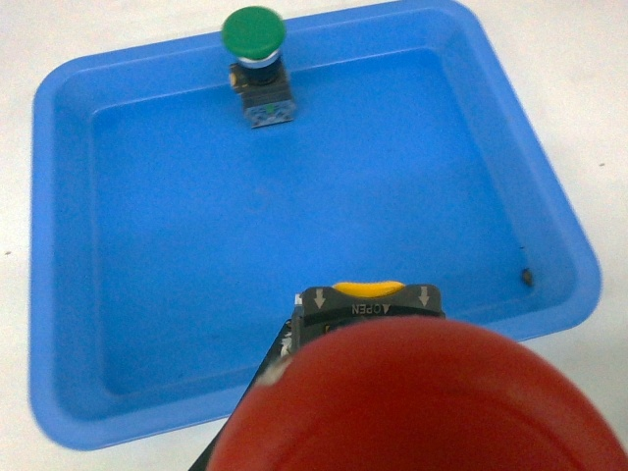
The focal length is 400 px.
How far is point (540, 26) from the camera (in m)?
0.338
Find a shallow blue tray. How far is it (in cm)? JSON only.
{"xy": [69, 295], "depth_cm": 23.5}
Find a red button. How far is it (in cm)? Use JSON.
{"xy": [422, 403], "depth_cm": 6.1}
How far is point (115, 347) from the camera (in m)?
0.239
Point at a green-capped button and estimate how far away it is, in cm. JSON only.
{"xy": [255, 54], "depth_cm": 22.6}
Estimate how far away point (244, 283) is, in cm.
25.3
